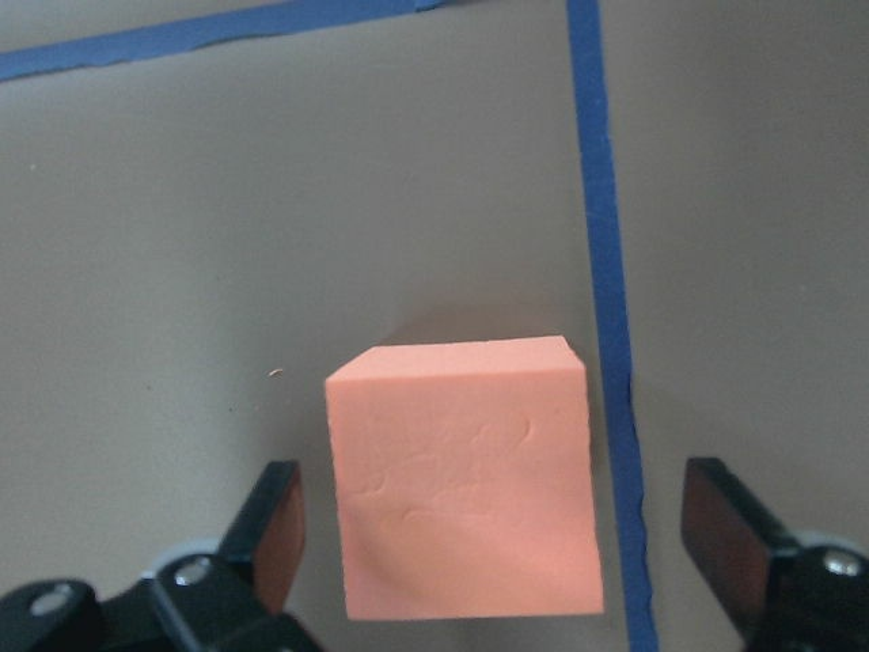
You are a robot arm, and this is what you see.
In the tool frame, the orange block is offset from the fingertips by 7 mm left, 7 mm up and 10 mm back.
